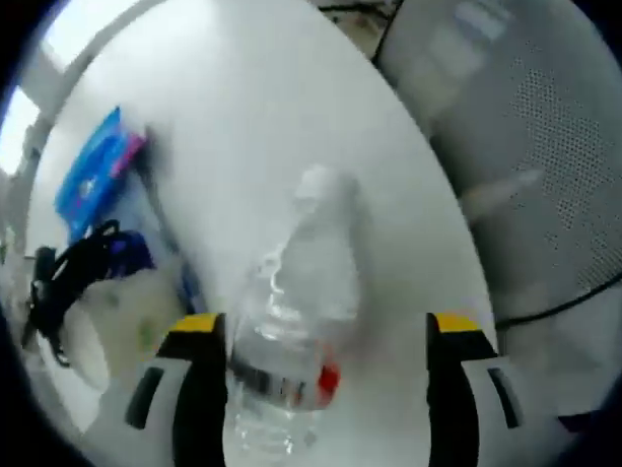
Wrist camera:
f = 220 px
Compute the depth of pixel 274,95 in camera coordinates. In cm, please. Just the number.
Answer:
15.9
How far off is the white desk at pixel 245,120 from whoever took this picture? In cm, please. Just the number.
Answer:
15.6
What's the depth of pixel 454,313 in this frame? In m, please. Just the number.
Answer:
0.119
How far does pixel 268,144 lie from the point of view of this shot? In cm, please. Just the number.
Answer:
15.0
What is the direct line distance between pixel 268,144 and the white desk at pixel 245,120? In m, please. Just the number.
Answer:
0.037
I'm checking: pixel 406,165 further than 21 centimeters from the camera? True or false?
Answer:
false
